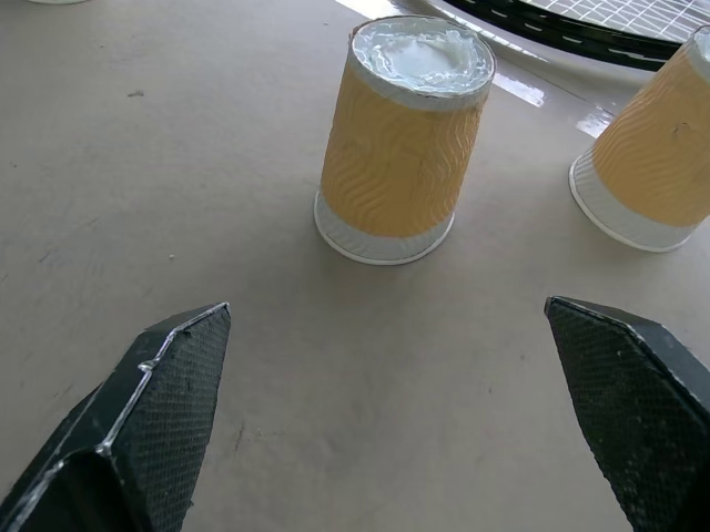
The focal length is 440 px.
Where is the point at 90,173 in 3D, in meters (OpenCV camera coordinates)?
(-0.125, -0.044, 0.209)

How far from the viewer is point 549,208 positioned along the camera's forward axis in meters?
0.219

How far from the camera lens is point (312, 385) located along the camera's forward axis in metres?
0.162

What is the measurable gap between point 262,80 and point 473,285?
0.555 feet

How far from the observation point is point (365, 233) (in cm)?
19.1

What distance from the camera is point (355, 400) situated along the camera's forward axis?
160 mm

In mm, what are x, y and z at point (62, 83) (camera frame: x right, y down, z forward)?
(-160, -102, 241)

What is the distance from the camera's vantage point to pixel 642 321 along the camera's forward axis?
7.5 cm

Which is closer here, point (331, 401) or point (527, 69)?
point (331, 401)

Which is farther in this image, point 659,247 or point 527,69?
point 527,69

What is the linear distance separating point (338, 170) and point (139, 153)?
110mm

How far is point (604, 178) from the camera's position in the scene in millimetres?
221

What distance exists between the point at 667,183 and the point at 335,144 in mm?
154

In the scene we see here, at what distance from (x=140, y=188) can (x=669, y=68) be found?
243mm

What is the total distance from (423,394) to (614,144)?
0.158 m

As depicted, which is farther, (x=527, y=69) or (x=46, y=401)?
(x=527, y=69)

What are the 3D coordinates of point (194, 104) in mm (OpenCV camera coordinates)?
(-85, -89, 239)

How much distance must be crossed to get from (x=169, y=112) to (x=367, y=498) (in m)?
0.211

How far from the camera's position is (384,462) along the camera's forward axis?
0.491 ft

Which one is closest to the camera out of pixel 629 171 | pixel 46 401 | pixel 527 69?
pixel 46 401

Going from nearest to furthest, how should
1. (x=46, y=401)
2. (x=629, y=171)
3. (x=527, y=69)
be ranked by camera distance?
(x=46, y=401), (x=629, y=171), (x=527, y=69)

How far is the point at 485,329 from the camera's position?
0.181 m

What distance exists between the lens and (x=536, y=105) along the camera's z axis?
269 mm
